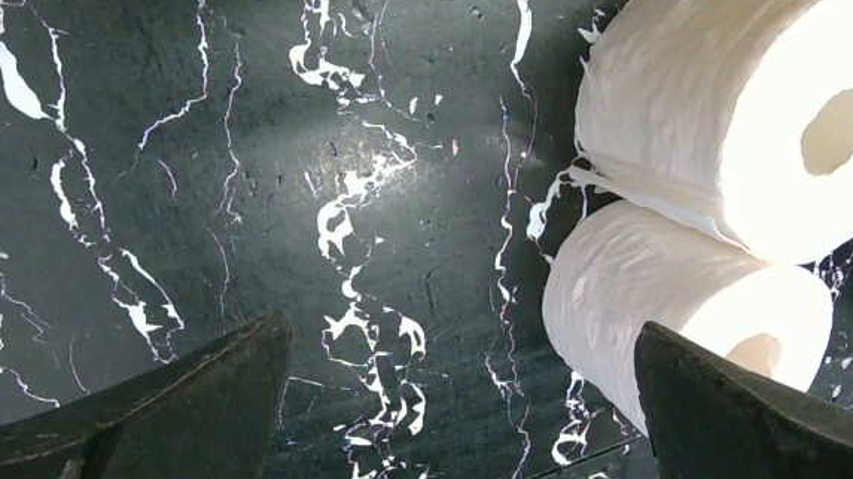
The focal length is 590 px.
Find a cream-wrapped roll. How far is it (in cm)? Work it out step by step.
Location: (630, 268)
Opposite edges: (547, 283), (808, 383)
Size in the image = √((808 − 547)² + (383 − 283)²) = 280 px
Real size ≈ 13.7 cm
Depth = focal length × real size / size in the image = 590 × 13.7 / 280 = 28.9 cm
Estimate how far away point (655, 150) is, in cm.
24.8
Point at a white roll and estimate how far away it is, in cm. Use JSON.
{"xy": [759, 109], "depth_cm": 20.4}
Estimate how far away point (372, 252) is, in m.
0.279
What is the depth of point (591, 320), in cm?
28.9
